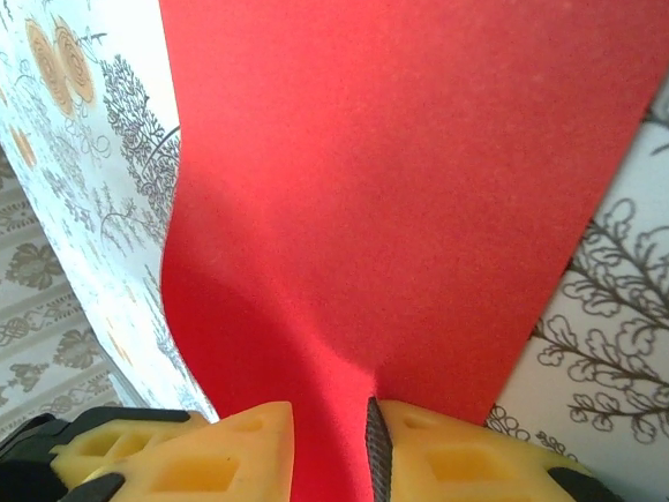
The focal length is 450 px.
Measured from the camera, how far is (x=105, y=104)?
153 mm

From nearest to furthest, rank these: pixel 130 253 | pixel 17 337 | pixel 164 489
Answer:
1. pixel 164 489
2. pixel 130 253
3. pixel 17 337

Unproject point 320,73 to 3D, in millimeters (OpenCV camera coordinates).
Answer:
(-2, -27, 69)

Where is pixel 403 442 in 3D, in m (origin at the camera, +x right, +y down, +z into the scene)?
(0.011, 0.030, 0.071)

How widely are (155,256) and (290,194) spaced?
4.82 inches

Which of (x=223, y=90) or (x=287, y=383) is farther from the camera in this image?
(x=287, y=383)

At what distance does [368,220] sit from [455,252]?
0.016m

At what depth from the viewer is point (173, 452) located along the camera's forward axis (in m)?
0.068

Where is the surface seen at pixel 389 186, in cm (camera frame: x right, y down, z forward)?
(0.8, -1.0, 6.7)

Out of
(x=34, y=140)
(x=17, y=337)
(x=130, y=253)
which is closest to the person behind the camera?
(x=130, y=253)

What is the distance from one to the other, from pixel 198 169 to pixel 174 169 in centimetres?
2.2

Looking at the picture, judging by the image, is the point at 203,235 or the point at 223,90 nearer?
the point at 223,90

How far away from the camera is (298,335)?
11.1 centimetres

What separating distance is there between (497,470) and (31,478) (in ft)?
0.443

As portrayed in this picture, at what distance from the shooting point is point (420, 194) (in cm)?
6.4

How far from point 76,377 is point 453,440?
733mm

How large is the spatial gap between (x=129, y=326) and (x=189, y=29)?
0.929 ft

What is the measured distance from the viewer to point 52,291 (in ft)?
2.008

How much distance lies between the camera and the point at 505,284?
2.36 inches

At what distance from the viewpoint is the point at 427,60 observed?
5.4cm

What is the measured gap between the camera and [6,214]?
55.5cm

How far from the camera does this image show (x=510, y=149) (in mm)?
51
